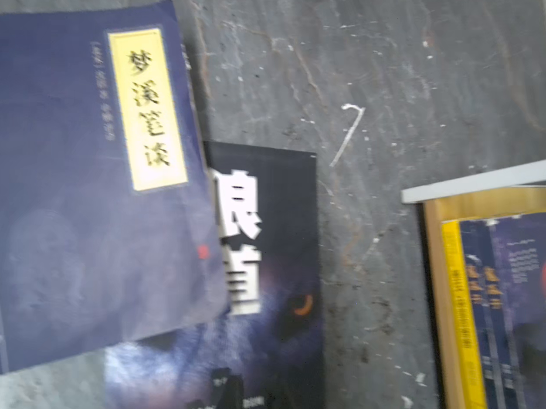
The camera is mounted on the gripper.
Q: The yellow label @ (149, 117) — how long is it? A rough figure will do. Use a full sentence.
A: Physically, the yellow label @ (149, 117) is about 90mm in length.
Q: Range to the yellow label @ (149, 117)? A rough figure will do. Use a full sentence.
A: From the lens, the yellow label @ (149, 117) is about 174mm away.
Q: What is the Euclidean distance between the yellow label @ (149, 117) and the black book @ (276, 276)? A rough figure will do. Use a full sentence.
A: The Euclidean distance from the yellow label @ (149, 117) to the black book @ (276, 276) measures 127mm.
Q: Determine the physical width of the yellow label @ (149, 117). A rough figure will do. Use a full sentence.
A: The breadth of the yellow label @ (149, 117) is about 31mm.
